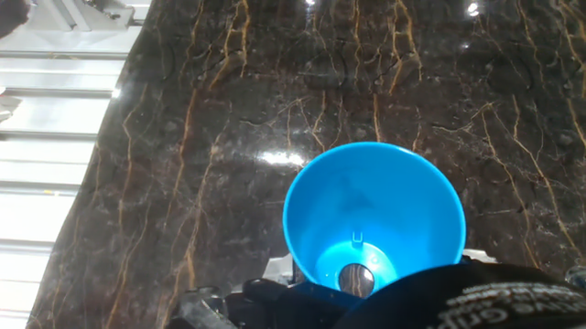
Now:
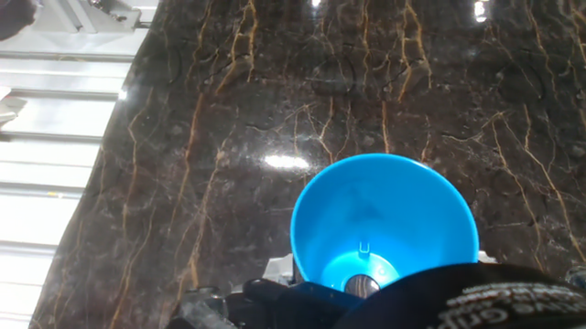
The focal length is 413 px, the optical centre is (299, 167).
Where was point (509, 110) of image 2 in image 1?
[498, 100]
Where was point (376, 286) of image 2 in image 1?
[370, 275]
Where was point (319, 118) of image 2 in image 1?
[311, 111]
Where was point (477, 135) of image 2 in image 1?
[467, 126]
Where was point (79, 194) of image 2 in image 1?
[75, 191]
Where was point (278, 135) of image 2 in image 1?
[272, 129]
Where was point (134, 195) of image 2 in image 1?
[129, 190]
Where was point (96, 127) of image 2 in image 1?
[91, 124]
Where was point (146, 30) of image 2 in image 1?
[140, 28]
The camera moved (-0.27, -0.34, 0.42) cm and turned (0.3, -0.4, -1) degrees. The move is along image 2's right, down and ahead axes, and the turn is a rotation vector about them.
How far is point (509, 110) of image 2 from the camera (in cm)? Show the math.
Same point in image 1: (498, 100)
Lens distortion: small
Without the rotation = (498, 100) rotated by (-0.3, 0.4, 1) degrees = (503, 106)
Shift in x = 503 − 509 = -6 px, too small to triangulate
Depth by eye ≈ 31.7 cm
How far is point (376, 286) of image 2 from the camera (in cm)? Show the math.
Same point in image 1: (370, 275)
Lens distortion: small
Without the rotation = (370, 275) rotated by (-0.3, 0.4, 1) degrees = (371, 279)
Shift in y = 279 − 286 = -7 px, too small to triangulate
Depth by eye ≈ 24.9 cm
